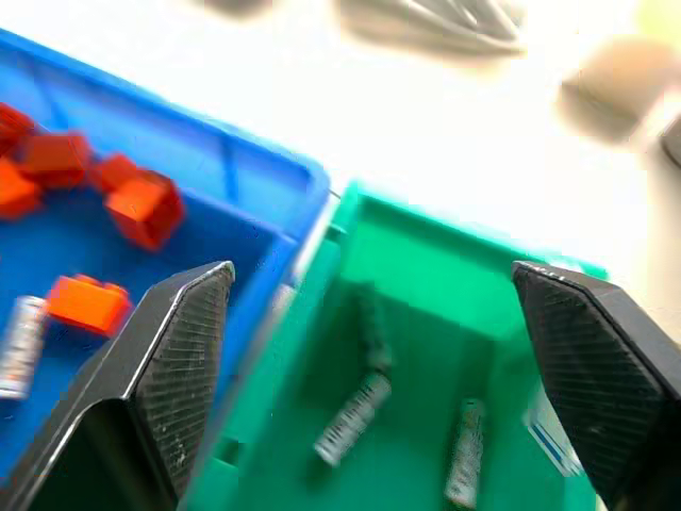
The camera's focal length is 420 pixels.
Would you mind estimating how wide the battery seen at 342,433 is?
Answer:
1.4 centimetres.
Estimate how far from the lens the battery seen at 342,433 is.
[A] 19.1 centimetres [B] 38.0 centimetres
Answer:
A
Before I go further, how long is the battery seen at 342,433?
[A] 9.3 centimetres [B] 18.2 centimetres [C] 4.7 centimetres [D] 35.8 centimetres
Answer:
C
